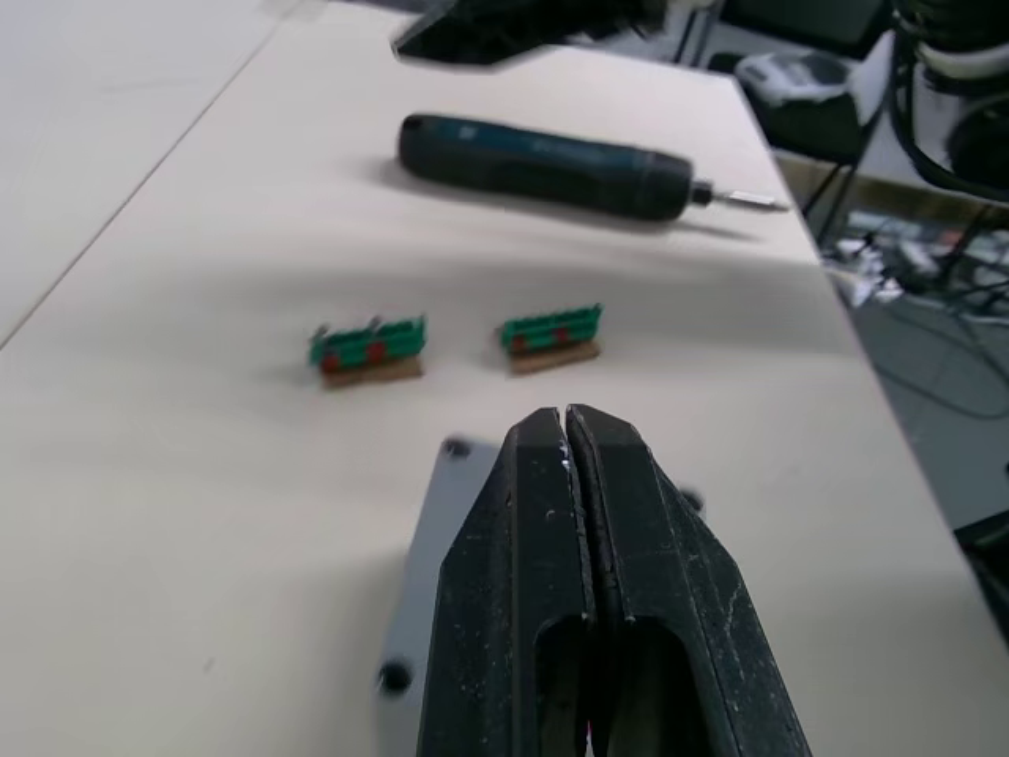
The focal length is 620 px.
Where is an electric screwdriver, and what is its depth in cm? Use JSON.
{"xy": [632, 182], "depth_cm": 33.9}
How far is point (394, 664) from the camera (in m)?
0.12
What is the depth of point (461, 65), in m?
0.24
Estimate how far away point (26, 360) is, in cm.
22.2
